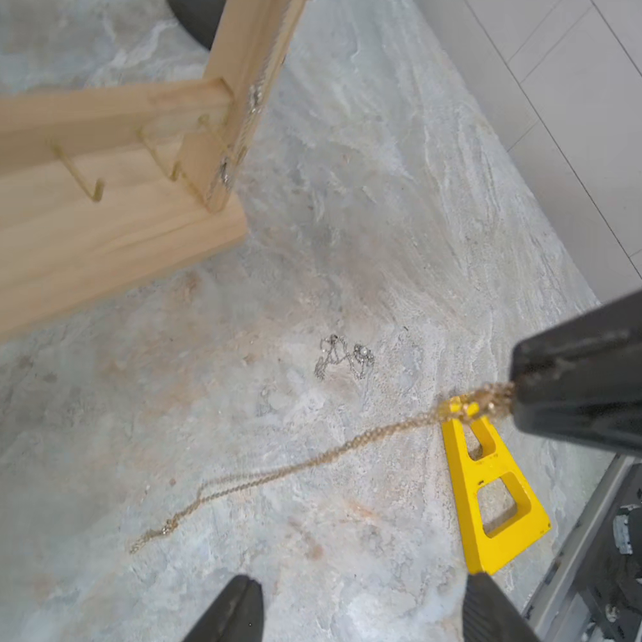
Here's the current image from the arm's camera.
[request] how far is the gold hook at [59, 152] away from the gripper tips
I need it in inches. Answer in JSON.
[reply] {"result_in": 8.2}
